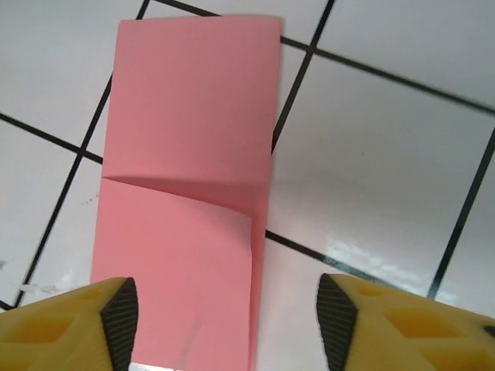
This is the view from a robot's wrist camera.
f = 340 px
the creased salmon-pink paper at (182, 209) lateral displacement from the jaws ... left: 2 cm
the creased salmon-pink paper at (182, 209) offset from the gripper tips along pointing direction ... 9 cm
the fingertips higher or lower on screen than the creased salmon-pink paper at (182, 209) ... lower
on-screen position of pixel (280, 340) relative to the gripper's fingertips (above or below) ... below
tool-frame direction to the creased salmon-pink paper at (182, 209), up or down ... down
